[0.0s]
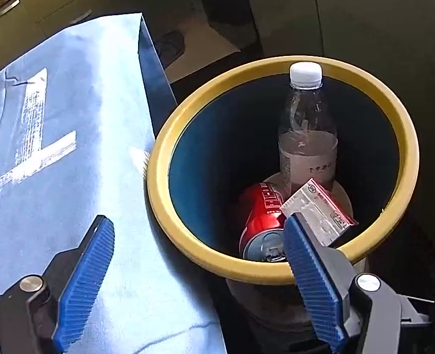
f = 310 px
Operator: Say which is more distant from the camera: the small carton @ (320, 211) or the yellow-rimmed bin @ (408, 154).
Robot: The small carton.
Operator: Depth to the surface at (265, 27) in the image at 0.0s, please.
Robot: 39.3 in.
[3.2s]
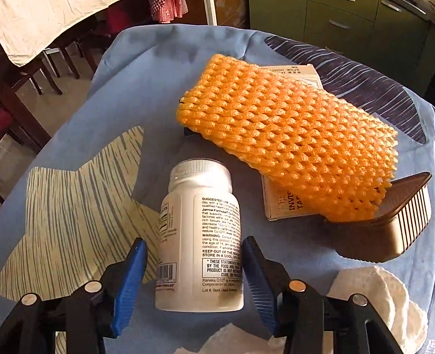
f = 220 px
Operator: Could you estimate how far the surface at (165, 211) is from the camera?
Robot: 4.7 in.
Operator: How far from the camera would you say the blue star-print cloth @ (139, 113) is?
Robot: 8.6 in.
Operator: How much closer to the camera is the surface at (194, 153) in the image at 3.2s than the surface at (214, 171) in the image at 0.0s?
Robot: 6.7 in.
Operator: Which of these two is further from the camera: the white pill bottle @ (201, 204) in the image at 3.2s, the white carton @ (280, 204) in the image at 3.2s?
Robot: The white carton.
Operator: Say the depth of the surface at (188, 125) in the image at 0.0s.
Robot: 12.4 in.
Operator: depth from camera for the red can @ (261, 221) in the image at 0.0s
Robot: 10.7 in.
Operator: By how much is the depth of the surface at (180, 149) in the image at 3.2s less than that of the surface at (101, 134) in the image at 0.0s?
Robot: 2.7 in.
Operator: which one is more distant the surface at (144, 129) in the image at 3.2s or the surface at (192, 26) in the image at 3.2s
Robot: The surface at (192, 26) in the image at 3.2s.
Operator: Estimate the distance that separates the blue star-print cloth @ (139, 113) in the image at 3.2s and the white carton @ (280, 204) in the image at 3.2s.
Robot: 6.6 in.
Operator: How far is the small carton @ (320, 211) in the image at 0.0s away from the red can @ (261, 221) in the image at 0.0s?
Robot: 2.1 in.
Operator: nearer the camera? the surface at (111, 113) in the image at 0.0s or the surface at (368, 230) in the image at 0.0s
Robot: The surface at (368, 230) in the image at 0.0s.
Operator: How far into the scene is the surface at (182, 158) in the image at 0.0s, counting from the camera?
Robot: 12.3 in.
